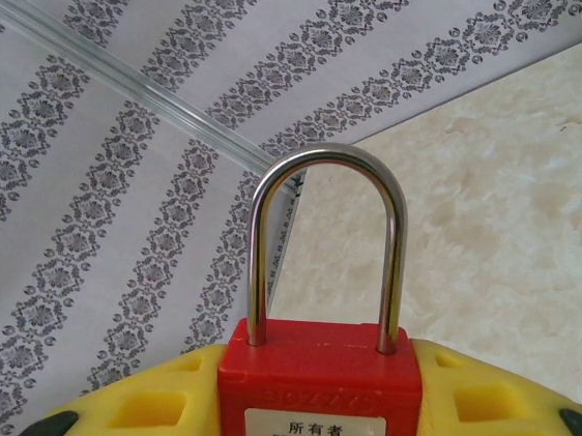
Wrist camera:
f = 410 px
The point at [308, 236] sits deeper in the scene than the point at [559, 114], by 30.6 centimeters.
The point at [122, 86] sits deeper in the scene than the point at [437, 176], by 17.6 centimeters.
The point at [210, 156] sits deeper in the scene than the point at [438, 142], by 24.3 centimeters.
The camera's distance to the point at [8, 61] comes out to 64.9 centimeters.
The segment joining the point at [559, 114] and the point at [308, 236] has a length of 44.3 centimeters.
